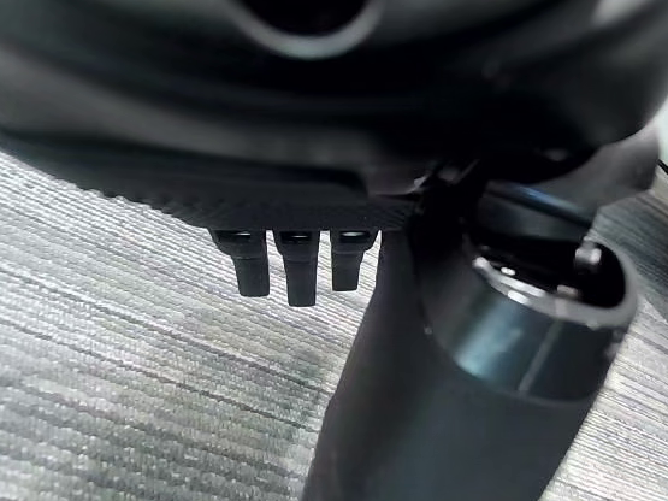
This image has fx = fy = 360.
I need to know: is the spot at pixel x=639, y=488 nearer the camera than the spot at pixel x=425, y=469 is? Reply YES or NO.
NO
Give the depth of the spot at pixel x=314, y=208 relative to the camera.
approximately 80 mm
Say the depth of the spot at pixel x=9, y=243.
approximately 186 mm
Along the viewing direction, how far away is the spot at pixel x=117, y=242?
approximately 212 mm
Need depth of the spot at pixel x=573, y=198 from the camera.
approximately 60 mm
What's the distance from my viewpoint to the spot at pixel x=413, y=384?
approximately 64 mm
